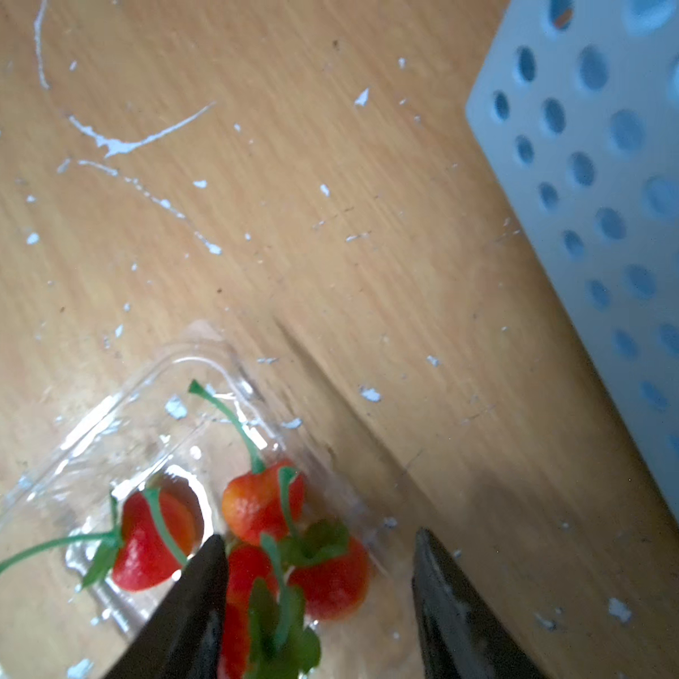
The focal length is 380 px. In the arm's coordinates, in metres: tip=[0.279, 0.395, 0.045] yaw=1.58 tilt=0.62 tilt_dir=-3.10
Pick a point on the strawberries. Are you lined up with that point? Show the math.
Strawberries: pixel (254, 505)
Going straight down, the gripper lands at: (309, 515)
Offset right in the picture ≈ -0.018 m
Offset up in the picture ≈ 0.005 m
Picture right, in the arm's axes = (cos(yaw), sin(yaw)) = (cos(1.58), sin(1.58)) = (-0.009, 1.000)
Picture up, in the arm's axes = (-sin(yaw), cos(yaw)) = (-1.000, -0.009)
Move = offset right × picture right + offset up × picture up = -0.018 × (-0.009, 1.000) + 0.005 × (-1.000, -0.009) = (-0.005, -0.018) m
New position = tip + move = (0.279, 0.395) + (-0.005, -0.018) = (0.274, 0.377) m
Length of the move = √((-0.005)² + (-0.018)²) = 0.019 m
Lined up (within 0.02 m)? 0.019 < 0.02, so yes
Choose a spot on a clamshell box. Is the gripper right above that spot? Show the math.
Clamshell box: pixel (90, 471)
Going straight down, the gripper lands at: (309, 515)
Offset right in the picture ≈ -0.080 m
Offset up in the picture ≈ 0.012 m
Picture right, in the arm's axes = (cos(yaw), sin(yaw)) = (cos(1.58), sin(1.58)) = (-0.009, 1.000)
Picture up, in the arm's axes = (-sin(yaw), cos(yaw)) = (-1.000, -0.009)
Move = offset right × picture right + offset up × picture up = -0.080 × (-0.009, 1.000) + 0.012 × (-1.000, -0.009) = (-0.011, -0.080) m
New position = tip + move = (0.279, 0.395) + (-0.011, -0.080) = (0.268, 0.315) m
Length of the move = √((-0.011)² + (-0.080)²) = 0.081 m
Lined up (within 0.02 m)? 0.081 ≥ 0.02, so no
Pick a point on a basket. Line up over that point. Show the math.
Basket: pixel (670, 236)
Going straight down, the gripper lands at: (309, 515)
Offset right in the picture ≈ 0.077 m
Offset up in the picture ≈ 0.067 m
Picture right, in the arm's axes = (cos(yaw), sin(yaw)) = (cos(1.58), sin(1.58)) = (-0.009, 1.000)
Picture up, in the arm's axes = (-sin(yaw), cos(yaw)) = (-1.000, -0.009)
Move = offset right × picture right + offset up × picture up = 0.077 × (-0.009, 1.000) + 0.067 × (-1.000, -0.009) = (-0.068, 0.076) m
New position = tip + move = (0.279, 0.395) + (-0.068, 0.076) = (0.211, 0.471) m
Length of the move = √((-0.068)² + 0.076²) = 0.102 m
Lined up already (within 0.02 m)? 0.102 ≥ 0.02, so no
